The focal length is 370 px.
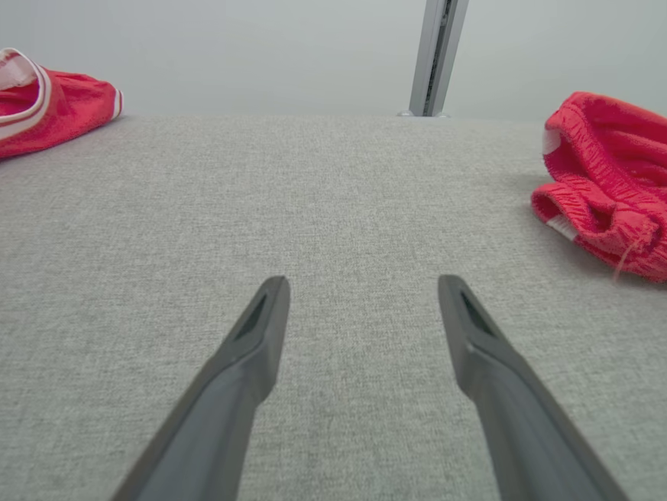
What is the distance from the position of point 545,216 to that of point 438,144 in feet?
0.395

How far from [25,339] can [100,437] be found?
5.9 centimetres

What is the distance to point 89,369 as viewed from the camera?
0.147 meters

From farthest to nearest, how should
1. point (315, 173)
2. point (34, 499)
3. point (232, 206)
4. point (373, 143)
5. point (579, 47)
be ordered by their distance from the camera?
1. point (579, 47)
2. point (373, 143)
3. point (315, 173)
4. point (232, 206)
5. point (34, 499)

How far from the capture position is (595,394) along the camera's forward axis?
13.7 centimetres

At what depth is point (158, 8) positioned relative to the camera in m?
0.580

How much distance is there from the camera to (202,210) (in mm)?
221

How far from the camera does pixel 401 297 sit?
17.2 centimetres

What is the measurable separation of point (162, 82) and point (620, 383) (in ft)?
2.401

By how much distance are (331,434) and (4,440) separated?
0.109m

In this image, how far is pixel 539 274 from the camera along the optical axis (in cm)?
18.3

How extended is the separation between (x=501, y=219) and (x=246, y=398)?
192mm

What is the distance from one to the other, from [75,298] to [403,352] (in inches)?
5.71

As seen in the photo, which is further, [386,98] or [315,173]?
[386,98]

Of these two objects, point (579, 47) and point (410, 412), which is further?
point (579, 47)

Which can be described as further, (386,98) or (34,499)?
(386,98)

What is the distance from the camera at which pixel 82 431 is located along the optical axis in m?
0.130

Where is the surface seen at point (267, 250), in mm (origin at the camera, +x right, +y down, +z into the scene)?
(-33, 0, 195)

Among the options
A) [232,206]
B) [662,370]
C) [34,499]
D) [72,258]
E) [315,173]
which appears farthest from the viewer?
[315,173]

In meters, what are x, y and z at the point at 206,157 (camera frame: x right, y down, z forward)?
(-0.089, -0.065, 0.275)

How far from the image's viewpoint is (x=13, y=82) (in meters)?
0.270

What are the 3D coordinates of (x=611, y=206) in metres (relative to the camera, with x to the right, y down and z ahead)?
(0.149, -0.024, 0.185)

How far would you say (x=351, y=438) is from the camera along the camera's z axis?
127 millimetres
